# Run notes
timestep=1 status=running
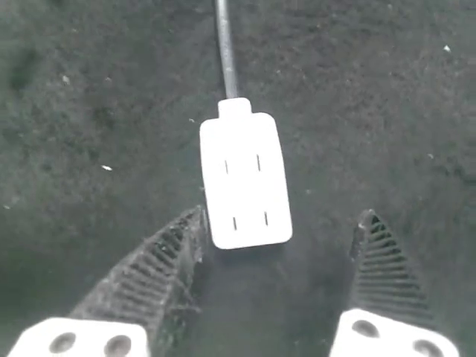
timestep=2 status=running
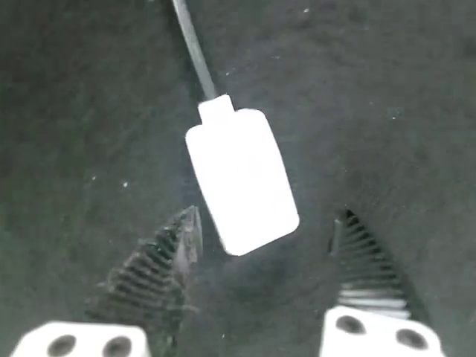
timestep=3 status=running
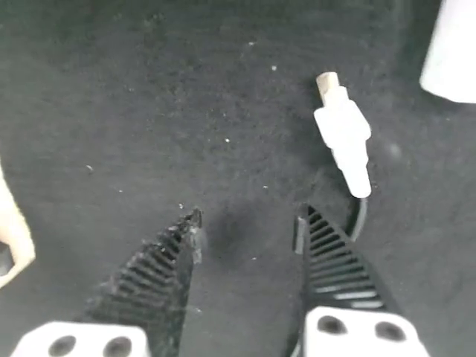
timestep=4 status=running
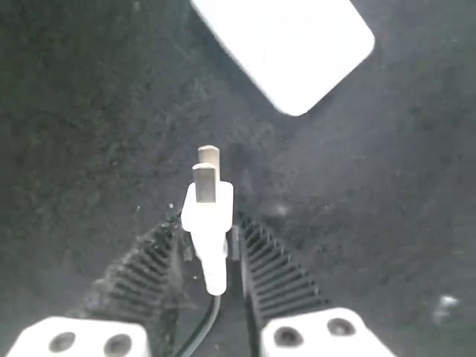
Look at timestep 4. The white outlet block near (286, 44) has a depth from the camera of 3.8 inches.
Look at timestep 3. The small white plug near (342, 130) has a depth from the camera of 4.7 inches.
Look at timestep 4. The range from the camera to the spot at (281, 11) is 3.7 inches.
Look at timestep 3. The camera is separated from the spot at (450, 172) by 5.8 inches.
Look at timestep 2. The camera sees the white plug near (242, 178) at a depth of 5.2 inches.
